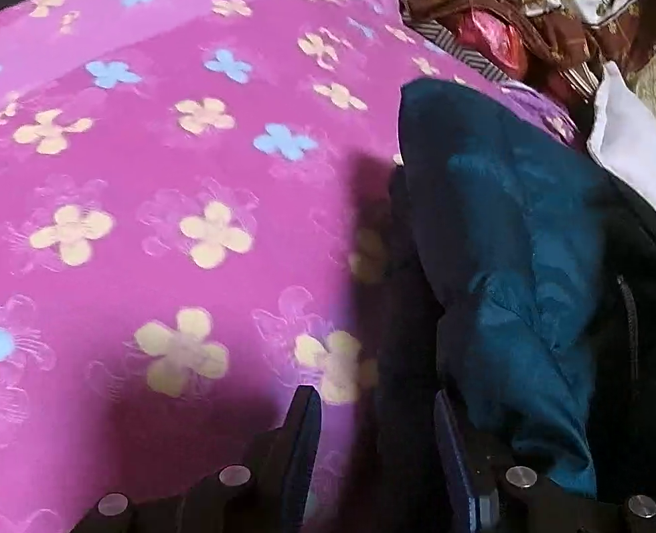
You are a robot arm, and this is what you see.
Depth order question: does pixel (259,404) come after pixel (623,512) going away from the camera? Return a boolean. True
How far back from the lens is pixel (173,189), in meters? 0.210
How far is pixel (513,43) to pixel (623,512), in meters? 0.723
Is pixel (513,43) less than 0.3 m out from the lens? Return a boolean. False
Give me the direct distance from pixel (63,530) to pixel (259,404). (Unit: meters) 0.100
